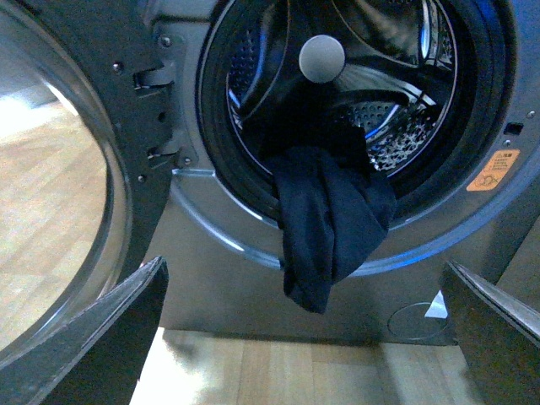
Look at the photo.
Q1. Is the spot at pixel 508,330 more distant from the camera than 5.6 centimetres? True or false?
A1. true

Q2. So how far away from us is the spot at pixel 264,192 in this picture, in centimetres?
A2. around 52.7 centimetres

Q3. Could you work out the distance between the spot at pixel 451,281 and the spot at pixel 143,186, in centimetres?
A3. around 34.3 centimetres

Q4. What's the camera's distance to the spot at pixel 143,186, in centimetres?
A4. around 37.6 centimetres

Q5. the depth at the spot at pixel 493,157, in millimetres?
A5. around 432 millimetres

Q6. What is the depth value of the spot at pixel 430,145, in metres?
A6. around 0.501 metres

